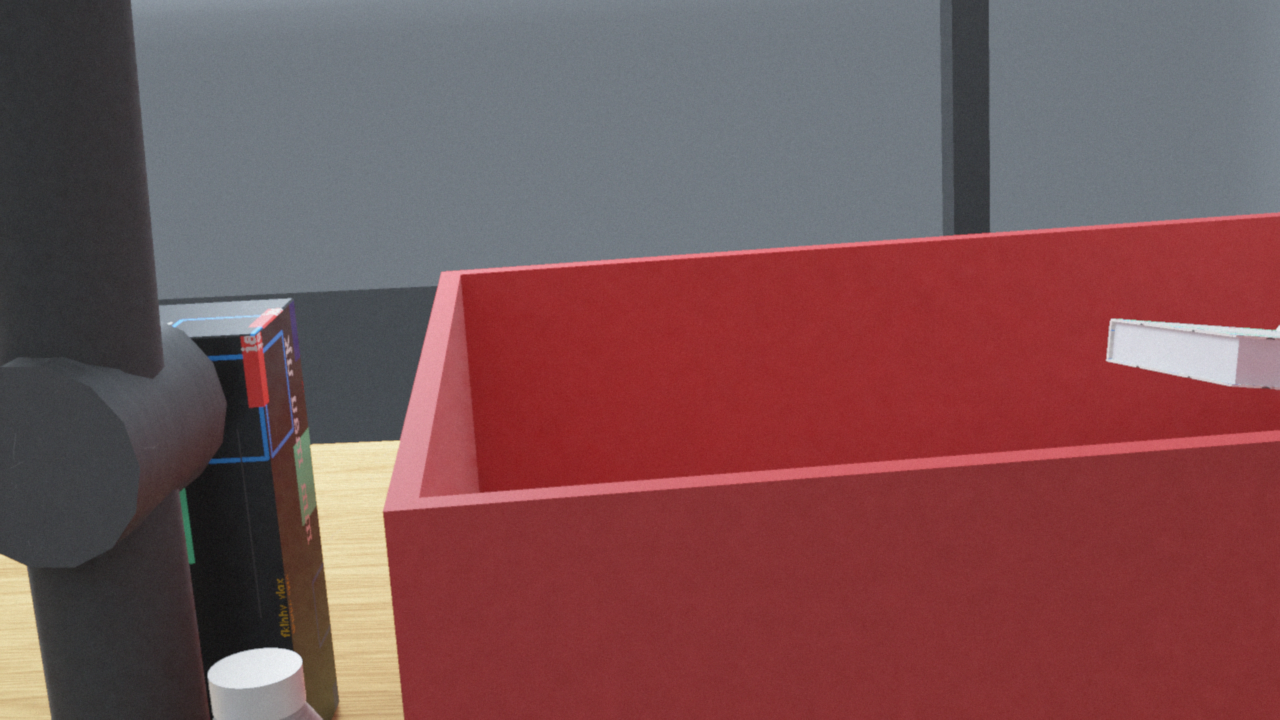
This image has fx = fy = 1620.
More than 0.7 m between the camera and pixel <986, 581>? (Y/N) N.
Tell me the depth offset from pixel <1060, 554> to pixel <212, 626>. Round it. Pixel <212, 626> is 0.15 m farther back.
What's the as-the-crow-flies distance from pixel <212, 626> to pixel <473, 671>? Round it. Around 0.20 m.
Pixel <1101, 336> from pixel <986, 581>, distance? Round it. roughly 0.43 m
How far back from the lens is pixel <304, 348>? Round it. It's about 4.56 m away.
